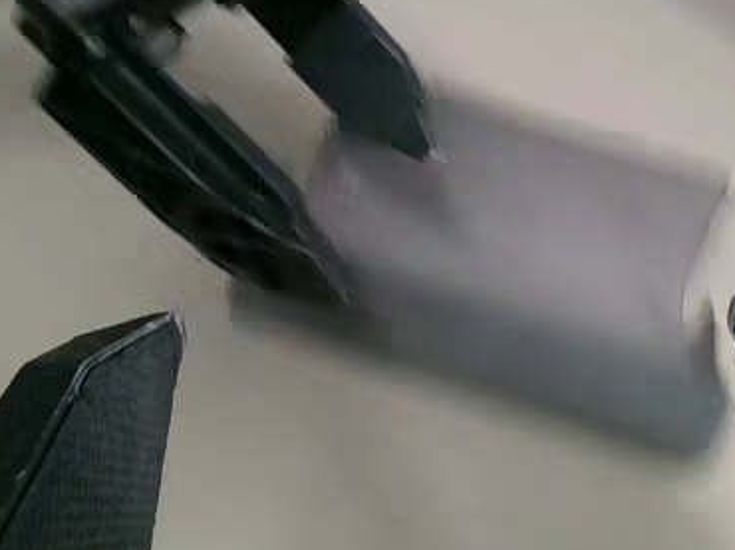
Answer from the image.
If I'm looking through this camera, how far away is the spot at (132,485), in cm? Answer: 8.3 centimetres
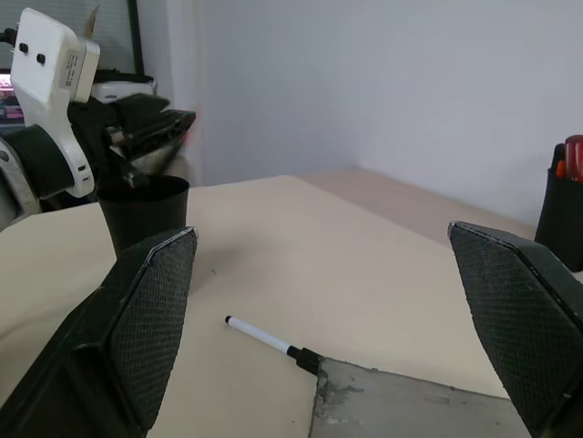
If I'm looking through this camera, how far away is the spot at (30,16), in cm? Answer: 21.8 centimetres
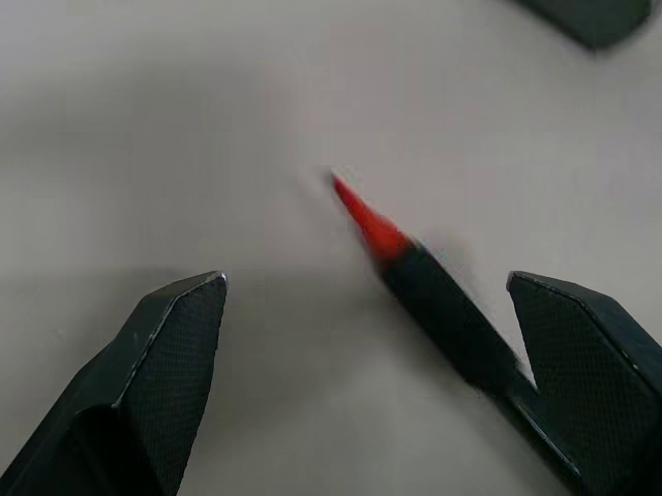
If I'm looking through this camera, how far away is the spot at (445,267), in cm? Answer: 12.4 centimetres
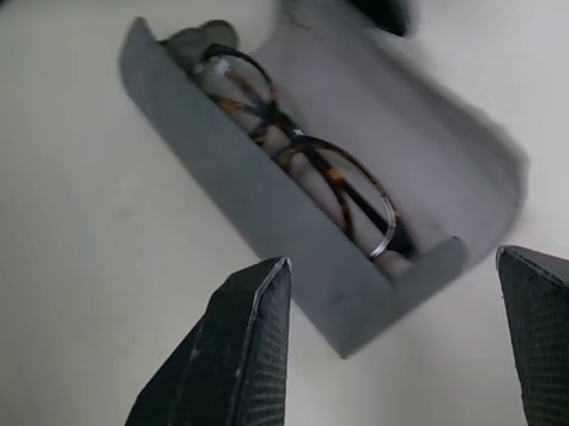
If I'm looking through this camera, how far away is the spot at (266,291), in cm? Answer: 8.2 centimetres
